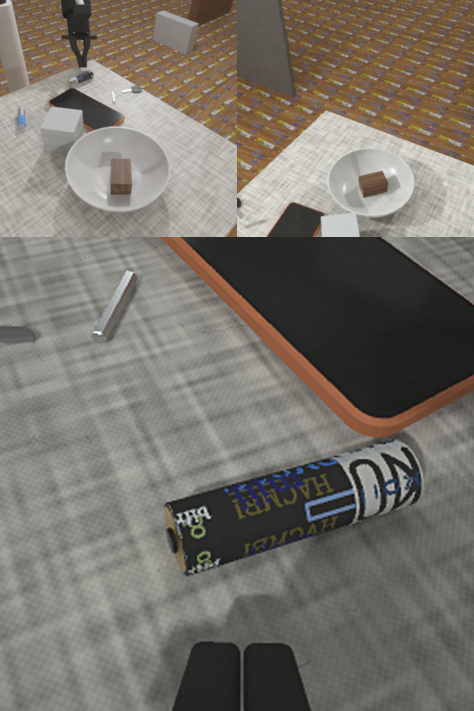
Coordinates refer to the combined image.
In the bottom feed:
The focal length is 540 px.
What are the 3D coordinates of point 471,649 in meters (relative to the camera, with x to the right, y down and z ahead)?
(0.056, 0.041, 0.132)

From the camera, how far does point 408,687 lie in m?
0.126

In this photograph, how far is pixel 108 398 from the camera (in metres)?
0.166

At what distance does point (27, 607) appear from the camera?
0.415 feet

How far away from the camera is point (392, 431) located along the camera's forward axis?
0.541 ft

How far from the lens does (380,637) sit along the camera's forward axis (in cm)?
13.1

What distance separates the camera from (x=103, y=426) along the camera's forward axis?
0.159m

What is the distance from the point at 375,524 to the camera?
14.9 centimetres

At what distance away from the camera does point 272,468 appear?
6.17 inches

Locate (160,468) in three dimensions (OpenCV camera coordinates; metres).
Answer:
(-0.022, -0.002, 0.153)

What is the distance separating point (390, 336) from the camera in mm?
183
